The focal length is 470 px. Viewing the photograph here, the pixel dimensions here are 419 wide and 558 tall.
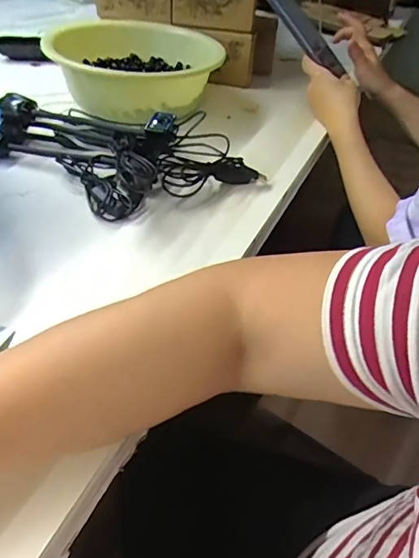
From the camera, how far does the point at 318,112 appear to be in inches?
26.56

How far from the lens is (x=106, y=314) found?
0.271m

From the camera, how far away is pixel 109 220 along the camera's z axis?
0.468 m

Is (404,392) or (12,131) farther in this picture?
(12,131)

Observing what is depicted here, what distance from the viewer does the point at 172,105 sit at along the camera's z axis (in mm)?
610

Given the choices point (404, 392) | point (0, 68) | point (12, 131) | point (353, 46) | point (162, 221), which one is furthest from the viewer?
point (0, 68)

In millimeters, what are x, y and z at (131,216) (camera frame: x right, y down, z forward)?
(-78, -63, 475)

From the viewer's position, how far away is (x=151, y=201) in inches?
19.58

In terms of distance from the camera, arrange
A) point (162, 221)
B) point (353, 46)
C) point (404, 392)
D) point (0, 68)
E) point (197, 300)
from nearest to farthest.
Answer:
1. point (404, 392)
2. point (197, 300)
3. point (162, 221)
4. point (353, 46)
5. point (0, 68)

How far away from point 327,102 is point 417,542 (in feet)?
1.795

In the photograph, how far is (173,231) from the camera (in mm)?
462

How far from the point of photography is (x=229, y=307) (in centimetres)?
25.6

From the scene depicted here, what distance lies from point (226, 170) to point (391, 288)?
1.054 feet

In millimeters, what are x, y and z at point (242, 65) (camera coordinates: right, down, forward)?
(53, -344, 758)

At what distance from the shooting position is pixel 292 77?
2.381ft

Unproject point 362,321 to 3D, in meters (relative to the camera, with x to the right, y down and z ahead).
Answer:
(0.074, 0.021, 0.228)

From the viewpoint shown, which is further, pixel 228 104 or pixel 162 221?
pixel 228 104

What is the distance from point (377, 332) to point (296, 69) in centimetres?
59.5

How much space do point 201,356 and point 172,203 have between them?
266 mm

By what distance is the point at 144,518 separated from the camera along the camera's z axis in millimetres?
734

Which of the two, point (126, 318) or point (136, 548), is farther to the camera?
point (136, 548)

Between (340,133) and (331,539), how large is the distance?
0.467m

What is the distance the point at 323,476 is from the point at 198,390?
18.50 inches
